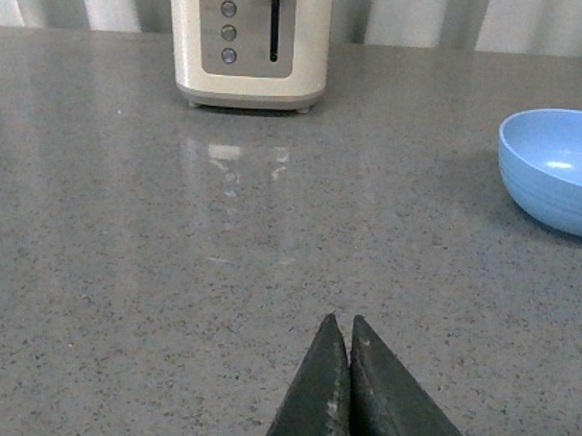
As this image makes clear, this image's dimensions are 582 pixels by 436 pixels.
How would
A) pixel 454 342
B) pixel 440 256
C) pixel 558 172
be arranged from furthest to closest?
pixel 558 172, pixel 440 256, pixel 454 342

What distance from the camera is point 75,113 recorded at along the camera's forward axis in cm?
54.8

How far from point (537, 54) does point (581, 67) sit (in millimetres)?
66

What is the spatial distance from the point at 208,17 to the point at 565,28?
21.40 inches

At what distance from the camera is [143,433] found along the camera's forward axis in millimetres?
244

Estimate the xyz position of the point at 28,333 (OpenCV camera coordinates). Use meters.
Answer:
(-0.137, 0.060, 0.291)

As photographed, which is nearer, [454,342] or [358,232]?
[454,342]

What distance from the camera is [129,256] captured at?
35.3 cm

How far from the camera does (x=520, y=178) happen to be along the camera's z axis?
14.68 inches

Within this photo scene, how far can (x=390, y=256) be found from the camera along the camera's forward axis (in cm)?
36.7

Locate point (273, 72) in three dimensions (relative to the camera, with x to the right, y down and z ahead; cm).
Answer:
(-1.6, -13.3, 51.4)

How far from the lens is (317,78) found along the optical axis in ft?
1.75

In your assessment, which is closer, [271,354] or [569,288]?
[271,354]

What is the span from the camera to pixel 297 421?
0.236 ft

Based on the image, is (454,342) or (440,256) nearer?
(454,342)

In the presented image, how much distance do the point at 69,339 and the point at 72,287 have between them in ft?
0.14

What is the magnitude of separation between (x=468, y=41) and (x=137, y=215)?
1.946 ft

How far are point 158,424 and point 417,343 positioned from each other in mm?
137

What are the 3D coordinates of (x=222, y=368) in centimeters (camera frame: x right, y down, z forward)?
(-3.4, 7.4, 27.7)

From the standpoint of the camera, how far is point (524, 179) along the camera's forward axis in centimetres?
36.8

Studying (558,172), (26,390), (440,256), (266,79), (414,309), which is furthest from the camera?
(266,79)

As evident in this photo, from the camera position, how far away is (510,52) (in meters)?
0.80

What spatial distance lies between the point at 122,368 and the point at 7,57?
0.57m
